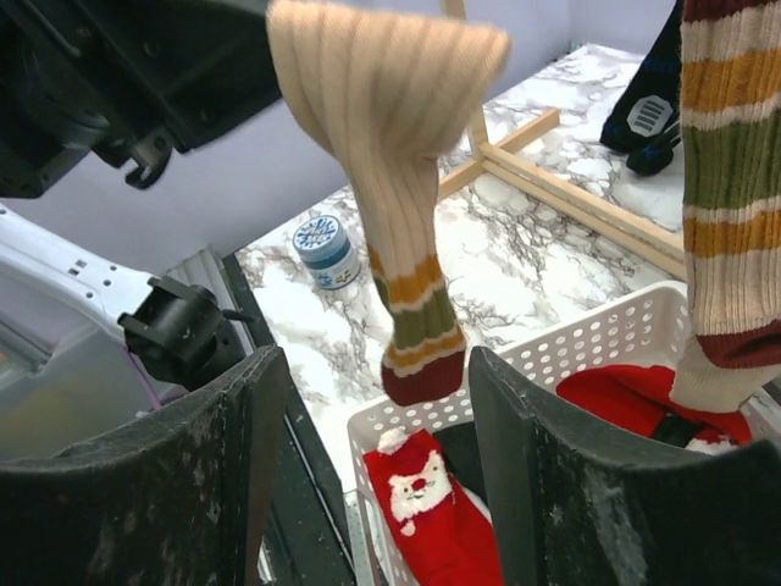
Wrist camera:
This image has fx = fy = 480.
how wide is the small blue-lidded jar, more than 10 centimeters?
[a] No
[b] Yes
[a] No
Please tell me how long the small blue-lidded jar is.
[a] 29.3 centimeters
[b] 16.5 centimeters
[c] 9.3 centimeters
[c] 9.3 centimeters
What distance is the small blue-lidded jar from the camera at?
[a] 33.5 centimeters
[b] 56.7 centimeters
[b] 56.7 centimeters
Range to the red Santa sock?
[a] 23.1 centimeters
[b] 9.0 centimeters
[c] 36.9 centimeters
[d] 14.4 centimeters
[c] 36.9 centimeters
